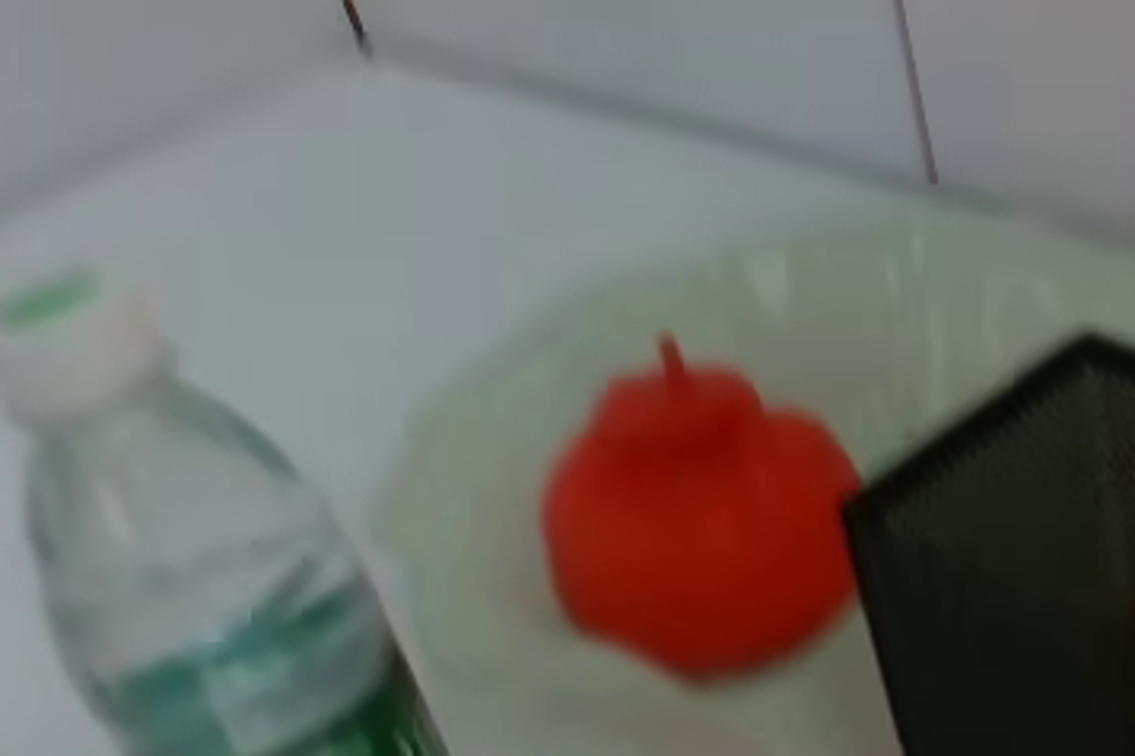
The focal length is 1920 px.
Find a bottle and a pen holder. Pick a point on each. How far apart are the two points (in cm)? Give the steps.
Bottle: pixel (243, 668), depth ≈ 38.5 cm
Pen holder: pixel (1130, 668), depth ≈ 32.3 cm
Difference across the image ≈ 16.7 cm
Depth difference = 38.5 - 32.3 = 6.2 cm
Distance = √(difference across the image² + depth difference²) = √(16.7² + 6.2²) = 17.8 cm
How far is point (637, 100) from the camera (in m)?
0.822
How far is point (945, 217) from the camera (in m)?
0.693
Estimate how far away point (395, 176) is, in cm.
83.6
